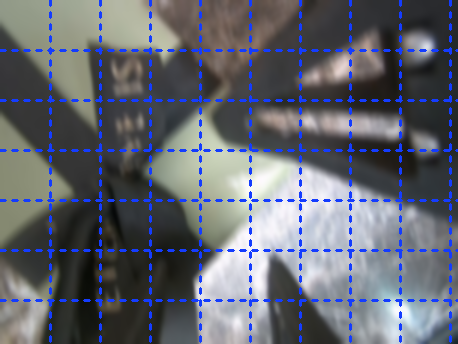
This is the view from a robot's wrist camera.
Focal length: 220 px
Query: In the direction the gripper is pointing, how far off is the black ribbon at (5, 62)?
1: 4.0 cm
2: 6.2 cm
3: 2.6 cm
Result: 1
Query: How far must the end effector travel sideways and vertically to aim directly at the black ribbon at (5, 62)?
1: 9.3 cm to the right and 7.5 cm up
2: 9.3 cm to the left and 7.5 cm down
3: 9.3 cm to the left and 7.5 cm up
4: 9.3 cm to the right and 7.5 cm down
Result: 3
